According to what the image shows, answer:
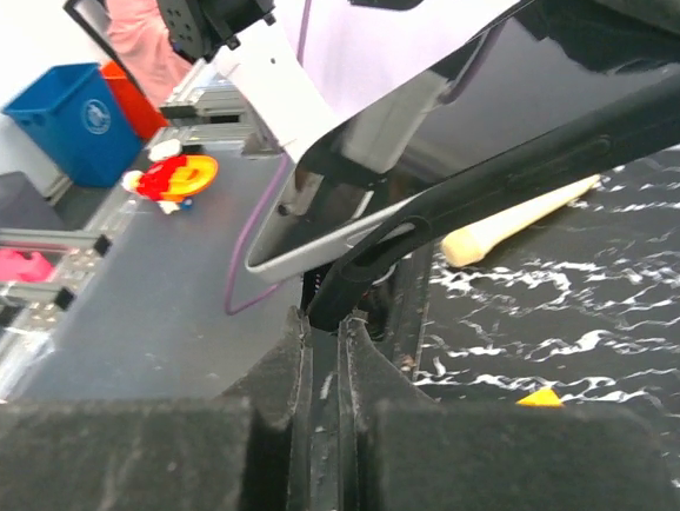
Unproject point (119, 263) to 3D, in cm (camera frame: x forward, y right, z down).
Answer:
(73.7, -35.6, 1.2)

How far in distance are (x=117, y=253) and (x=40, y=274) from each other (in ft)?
0.434

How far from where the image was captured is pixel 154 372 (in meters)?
0.583

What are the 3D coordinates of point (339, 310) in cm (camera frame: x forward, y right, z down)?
(12.3, 0.0, 1.4)

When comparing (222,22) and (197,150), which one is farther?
(197,150)

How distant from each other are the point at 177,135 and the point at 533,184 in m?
0.976

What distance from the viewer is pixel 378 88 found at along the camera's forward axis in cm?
74.5

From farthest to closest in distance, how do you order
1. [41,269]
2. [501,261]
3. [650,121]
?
[41,269]
[501,261]
[650,121]

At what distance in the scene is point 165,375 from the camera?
577 mm

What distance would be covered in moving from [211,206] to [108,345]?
0.274 m

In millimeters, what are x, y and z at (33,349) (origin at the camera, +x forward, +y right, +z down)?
(656, -445, 136)

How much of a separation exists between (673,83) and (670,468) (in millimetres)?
457

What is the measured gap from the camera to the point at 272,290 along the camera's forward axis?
2.066 feet

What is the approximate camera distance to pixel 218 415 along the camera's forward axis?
33 mm

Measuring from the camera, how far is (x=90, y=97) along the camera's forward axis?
2091 mm

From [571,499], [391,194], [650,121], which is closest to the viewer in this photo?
[571,499]

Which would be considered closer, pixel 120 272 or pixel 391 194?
pixel 391 194

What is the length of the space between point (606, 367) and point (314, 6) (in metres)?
0.591

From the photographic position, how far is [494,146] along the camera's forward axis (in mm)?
88

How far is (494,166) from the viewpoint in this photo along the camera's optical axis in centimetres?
8.4

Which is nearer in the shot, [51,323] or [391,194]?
[391,194]

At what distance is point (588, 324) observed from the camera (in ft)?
1.643

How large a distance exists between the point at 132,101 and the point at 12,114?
20.02 inches
